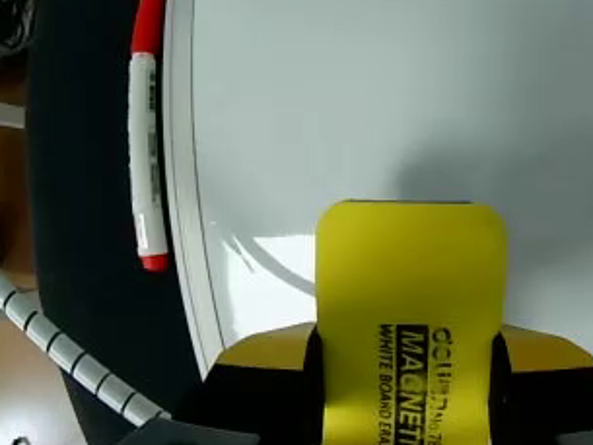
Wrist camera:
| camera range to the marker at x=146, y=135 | 196 mm. |
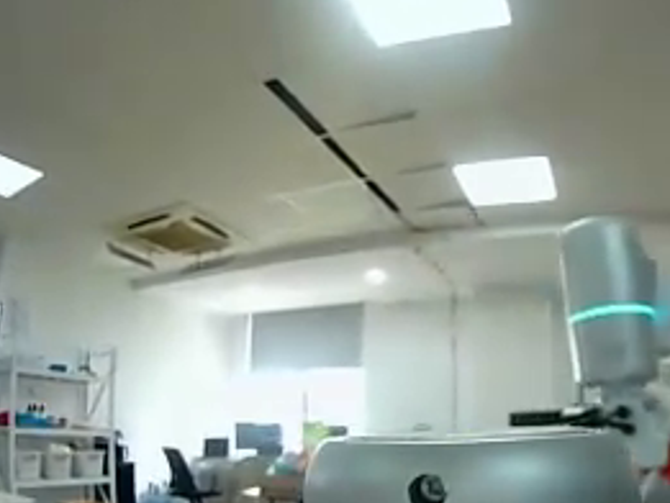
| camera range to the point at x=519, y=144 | 3084 mm. |
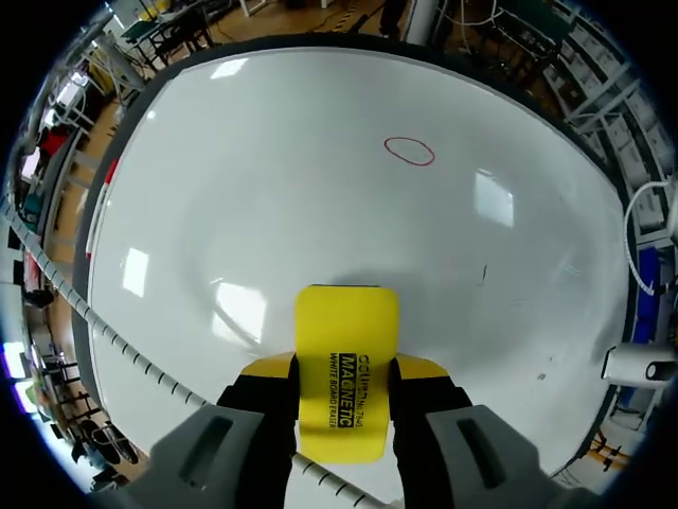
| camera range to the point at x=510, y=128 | 164 mm. |
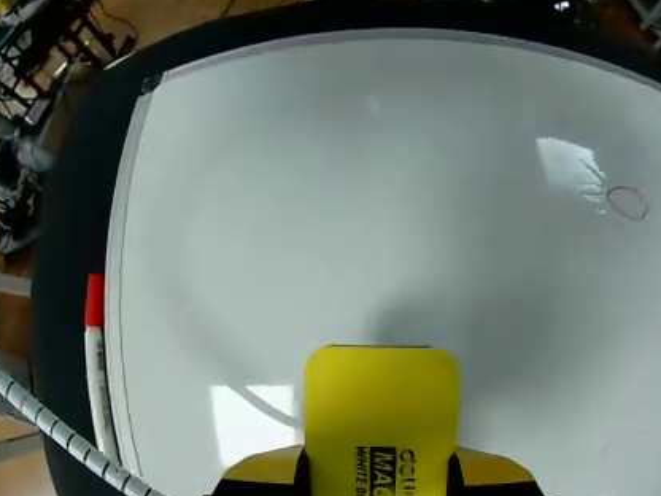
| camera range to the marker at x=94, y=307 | 197 mm. |
